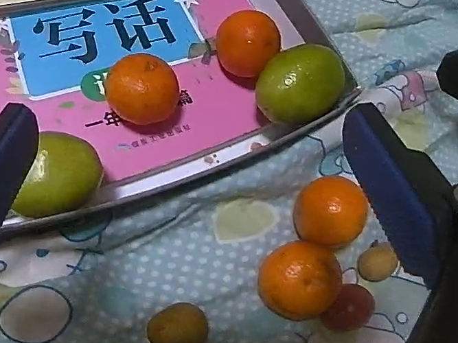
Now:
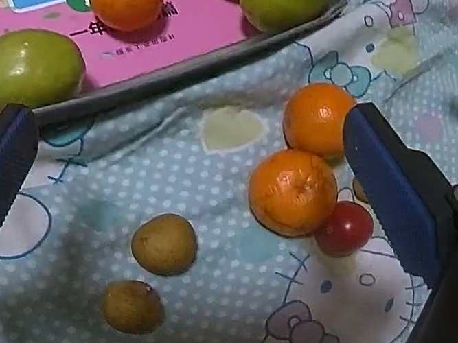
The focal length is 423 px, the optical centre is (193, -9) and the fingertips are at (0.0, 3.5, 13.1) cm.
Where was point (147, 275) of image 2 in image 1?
out of view
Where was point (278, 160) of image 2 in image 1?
[288, 253]
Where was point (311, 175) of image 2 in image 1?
[319, 269]
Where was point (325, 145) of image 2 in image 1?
[333, 237]
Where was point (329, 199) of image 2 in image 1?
[334, 287]
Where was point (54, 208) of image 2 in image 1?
[74, 299]
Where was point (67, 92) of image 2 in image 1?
[86, 197]
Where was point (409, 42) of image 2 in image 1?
[419, 122]
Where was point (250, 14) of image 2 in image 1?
[265, 109]
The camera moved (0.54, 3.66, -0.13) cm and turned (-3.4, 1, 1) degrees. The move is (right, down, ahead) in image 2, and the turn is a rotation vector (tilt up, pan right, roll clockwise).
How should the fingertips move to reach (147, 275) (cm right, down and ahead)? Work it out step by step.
Match in image 1: out of view, so can't triangulate
Estimated depth: about 14.7 cm
Right of the camera: about -1.9 cm
Down from the camera: about 11.9 cm
From the fingertips = (right, down, depth) - fingertips = (-1.9, 11.9, 14.7) - (0.0, 3.5, 13.1) = (-1.9, 8.4, 1.6) cm
Would closing now pinch that exact spot? no
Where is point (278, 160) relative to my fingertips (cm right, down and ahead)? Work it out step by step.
Match in image 1: (288, 253)
Lens distortion: too large to triangulate
Estimated depth: about 17.5 cm
Right of the camera: about 3.8 cm
Down from the camera: about 7.5 cm
From the fingertips = (right, down, depth) - fingertips = (3.8, 7.5, 17.5) - (0.0, 3.5, 13.1) = (3.8, 4.0, 4.4) cm
Would closing now pinch that exact spot? no
